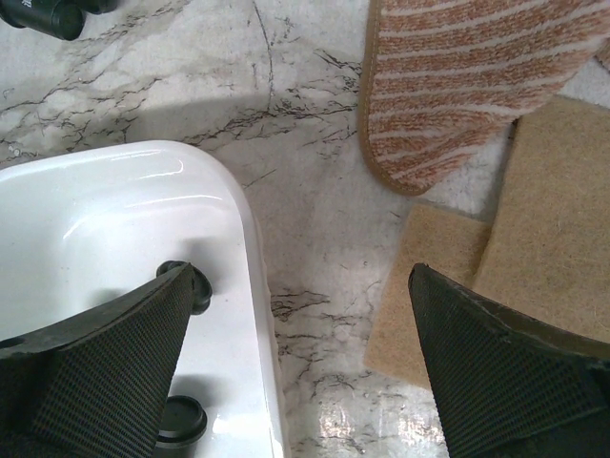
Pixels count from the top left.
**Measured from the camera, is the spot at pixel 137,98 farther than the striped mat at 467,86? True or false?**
True.

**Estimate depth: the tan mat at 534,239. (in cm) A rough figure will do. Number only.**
20

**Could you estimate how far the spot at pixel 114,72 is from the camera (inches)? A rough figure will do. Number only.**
10

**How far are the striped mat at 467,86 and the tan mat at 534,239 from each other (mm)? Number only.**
90

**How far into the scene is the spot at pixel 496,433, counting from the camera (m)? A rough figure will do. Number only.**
0.08

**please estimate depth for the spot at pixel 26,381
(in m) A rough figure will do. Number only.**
0.06

